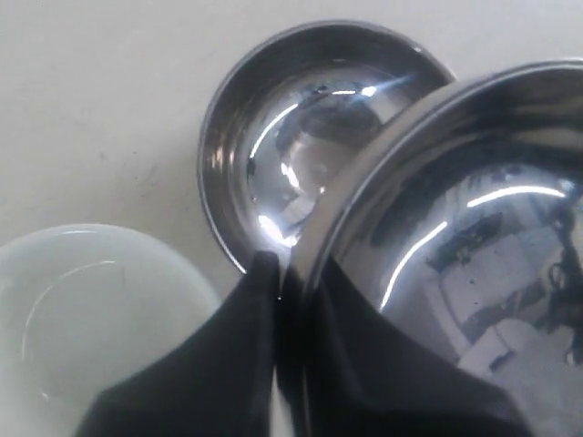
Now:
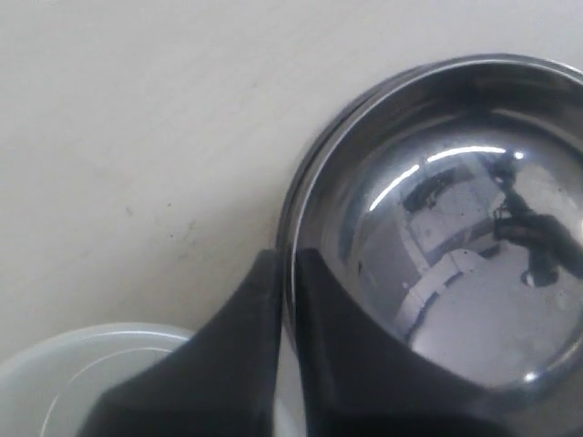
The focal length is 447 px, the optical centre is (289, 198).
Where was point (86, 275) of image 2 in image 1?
[65, 205]
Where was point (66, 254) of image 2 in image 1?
[50, 188]
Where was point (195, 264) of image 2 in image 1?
[154, 201]
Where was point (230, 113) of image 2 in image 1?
[186, 81]
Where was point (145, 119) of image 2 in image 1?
[117, 83]
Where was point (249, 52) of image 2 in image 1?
[203, 33]
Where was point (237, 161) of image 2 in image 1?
[191, 120]
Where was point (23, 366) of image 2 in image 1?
[12, 275]
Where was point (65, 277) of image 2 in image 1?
[48, 206]
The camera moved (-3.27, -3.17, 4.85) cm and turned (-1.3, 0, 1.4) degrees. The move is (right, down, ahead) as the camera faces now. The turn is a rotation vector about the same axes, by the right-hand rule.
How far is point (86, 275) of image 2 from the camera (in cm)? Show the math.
In image 1: (65, 205)
Lens distortion: small
With the camera's turn undone = (65, 205) rotated by (1.3, 0, -1.4) degrees = (65, 200)
Parallax in y = 200 - 275 = -75 px
Pixels from centre = 200 - 198 = 2 px
Depth = (focal length × move down - pixels from centre × move ahead) / parallax = (447 × (-3.17) - 2 × 4.85) / (-75) = (-1416.99 - 9.7) / (-75) = -1426.69 / (-75) = 19.0 cm
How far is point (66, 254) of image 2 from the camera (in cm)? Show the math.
In image 1: (50, 188)
Lens distortion: small
With the camera's turn undone = (50, 188) rotated by (1.3, 0, -1.4) degrees = (50, 184)
Parallax in y = 184 - 254 = -70 px
Pixels from centre = 184 - 198 = -14 px
Depth = (focal length × move down - pixels from centre × move ahead) / parallax = (447 × (-3.17) - (-14) × 4.85) / (-70) = (-1416.99 - (-67.9)) / (-70) = -1349.09 / (-70) = 19.3 cm
